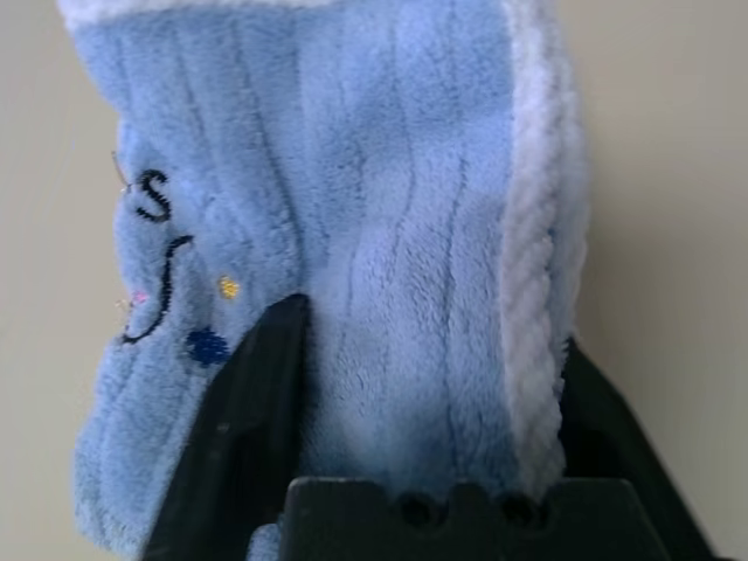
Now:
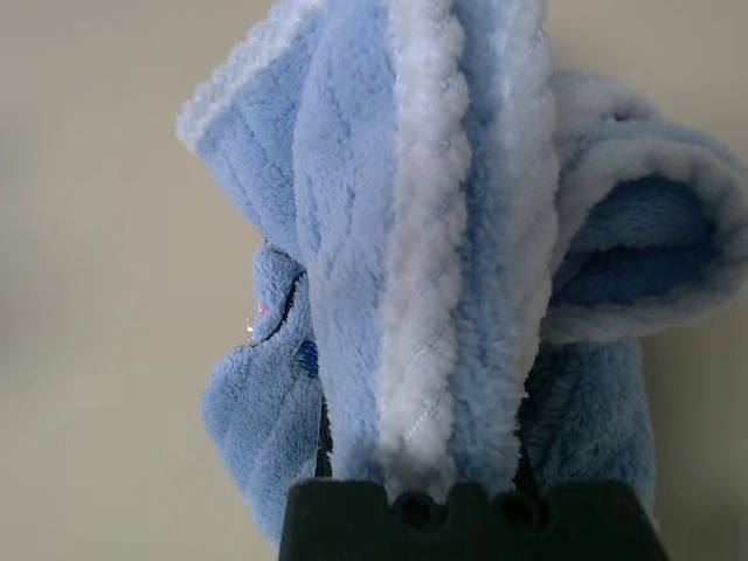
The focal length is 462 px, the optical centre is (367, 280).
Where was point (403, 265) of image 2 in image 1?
moved
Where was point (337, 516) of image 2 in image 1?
on the gripper
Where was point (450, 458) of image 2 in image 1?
moved
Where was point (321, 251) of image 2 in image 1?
moved
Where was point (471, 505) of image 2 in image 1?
on the gripper
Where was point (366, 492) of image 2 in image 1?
on the gripper
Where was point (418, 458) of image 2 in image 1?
moved
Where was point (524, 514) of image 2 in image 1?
on the gripper
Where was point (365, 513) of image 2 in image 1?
on the gripper
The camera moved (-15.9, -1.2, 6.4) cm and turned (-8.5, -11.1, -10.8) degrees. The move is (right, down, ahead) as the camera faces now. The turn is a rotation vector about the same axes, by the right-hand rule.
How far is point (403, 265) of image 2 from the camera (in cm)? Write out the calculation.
Same point in image 1: it moved, so can't triangulate
Depth by eye ≈ 7.2 cm
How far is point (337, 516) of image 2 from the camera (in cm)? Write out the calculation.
Same point in image 1: it moves with the camera, so can't triangulate
Depth by eye ≈ 6.0 cm
